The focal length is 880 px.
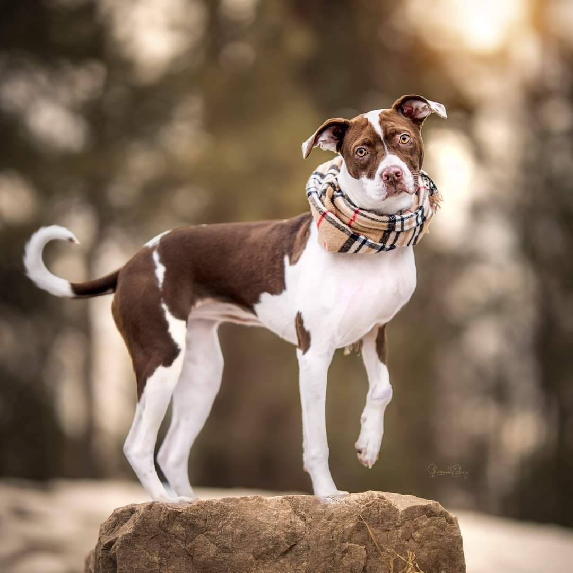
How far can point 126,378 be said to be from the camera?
45.3 feet

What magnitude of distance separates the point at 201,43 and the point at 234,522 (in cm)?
1078

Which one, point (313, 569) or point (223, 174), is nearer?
point (313, 569)

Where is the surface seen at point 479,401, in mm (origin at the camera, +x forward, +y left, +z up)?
(14203, -3134, -1866)

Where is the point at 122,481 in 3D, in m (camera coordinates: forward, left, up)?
(14.74, 2.76, -3.28)

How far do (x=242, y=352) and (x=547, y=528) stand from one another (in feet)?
16.9

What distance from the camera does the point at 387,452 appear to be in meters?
13.8

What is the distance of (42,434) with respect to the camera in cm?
1404

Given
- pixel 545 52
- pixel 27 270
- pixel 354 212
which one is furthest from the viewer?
pixel 545 52

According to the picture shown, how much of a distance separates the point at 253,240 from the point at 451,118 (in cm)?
905

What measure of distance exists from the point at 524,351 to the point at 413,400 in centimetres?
191

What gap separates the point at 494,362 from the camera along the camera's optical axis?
1394 cm

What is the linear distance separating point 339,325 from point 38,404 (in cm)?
1010

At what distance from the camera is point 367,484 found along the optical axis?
535 inches

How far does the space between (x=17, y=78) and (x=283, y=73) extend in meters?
4.27

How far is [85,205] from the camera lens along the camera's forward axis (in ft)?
45.9

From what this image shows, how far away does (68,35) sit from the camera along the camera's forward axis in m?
14.2

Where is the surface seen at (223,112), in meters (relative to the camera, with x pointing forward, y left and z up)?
(14.29, 1.03, 2.85)

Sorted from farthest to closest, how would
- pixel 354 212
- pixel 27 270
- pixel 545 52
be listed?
pixel 545 52
pixel 27 270
pixel 354 212

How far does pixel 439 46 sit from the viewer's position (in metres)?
14.1

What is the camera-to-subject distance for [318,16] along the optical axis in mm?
14805

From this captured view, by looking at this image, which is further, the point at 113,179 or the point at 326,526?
the point at 113,179

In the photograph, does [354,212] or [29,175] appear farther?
[29,175]
